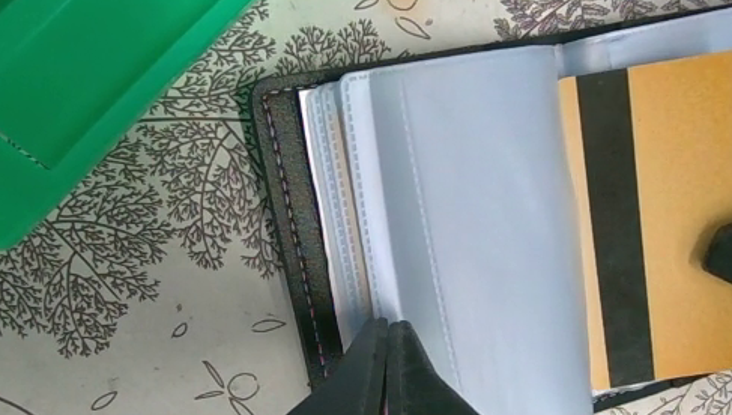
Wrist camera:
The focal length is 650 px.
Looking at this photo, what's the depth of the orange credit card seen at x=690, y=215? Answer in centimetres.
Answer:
Somewhere near 16.2 cm.
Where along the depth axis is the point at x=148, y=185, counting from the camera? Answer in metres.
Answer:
Around 0.141 m.
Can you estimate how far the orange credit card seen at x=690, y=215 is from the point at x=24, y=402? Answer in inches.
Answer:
Estimated: 6.4 in.
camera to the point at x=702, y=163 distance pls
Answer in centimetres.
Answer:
16.0 cm or so.
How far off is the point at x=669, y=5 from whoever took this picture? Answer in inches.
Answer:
The camera is 7.3 in from the point at x=669, y=5.
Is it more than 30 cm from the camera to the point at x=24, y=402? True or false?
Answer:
false
